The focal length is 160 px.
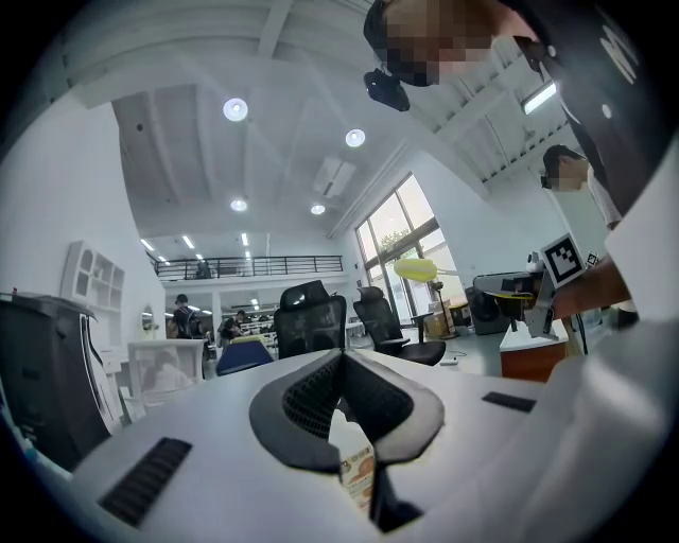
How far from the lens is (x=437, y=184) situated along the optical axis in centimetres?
334.6

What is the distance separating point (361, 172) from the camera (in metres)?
4.74

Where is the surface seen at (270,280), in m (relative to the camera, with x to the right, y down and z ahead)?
(-2.626, 0.361, 5.598)

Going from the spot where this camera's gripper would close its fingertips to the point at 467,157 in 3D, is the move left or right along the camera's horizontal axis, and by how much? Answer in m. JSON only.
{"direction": "right", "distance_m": 1.870}

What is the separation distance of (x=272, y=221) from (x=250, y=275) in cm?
235.2

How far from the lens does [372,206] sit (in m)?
5.67

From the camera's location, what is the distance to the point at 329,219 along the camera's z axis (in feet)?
22.23

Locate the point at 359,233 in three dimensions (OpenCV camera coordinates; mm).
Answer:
(755, -1577, 6696)

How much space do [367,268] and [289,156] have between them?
188.36 inches

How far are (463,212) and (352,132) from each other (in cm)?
326.2

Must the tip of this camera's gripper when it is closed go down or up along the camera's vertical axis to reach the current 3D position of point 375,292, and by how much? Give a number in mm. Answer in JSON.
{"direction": "down", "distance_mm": 174}

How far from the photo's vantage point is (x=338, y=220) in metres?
6.70

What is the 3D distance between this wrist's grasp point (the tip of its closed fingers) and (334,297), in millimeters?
951

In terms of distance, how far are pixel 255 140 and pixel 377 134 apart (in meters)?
3.37

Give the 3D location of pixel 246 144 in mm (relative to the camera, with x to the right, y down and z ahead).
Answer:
(-2671, -3564, 3432)

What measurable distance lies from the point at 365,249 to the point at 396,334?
511.1 centimetres

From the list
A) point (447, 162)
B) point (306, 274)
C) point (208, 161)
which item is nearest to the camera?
point (447, 162)

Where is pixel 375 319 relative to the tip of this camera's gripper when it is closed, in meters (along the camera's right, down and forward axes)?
(0.316, 0.420, 1.378)

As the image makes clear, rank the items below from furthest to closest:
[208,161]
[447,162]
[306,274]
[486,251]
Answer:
1. [306,274]
2. [208,161]
3. [486,251]
4. [447,162]

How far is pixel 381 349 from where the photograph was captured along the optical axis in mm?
1201

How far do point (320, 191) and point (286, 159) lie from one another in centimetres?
157.6

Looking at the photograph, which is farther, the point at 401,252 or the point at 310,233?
the point at 310,233

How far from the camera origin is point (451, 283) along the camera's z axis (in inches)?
134.84

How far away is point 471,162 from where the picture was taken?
1.82 meters

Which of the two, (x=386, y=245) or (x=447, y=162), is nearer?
(x=447, y=162)

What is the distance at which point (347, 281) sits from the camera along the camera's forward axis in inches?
281.29

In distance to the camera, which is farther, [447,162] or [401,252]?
[401,252]
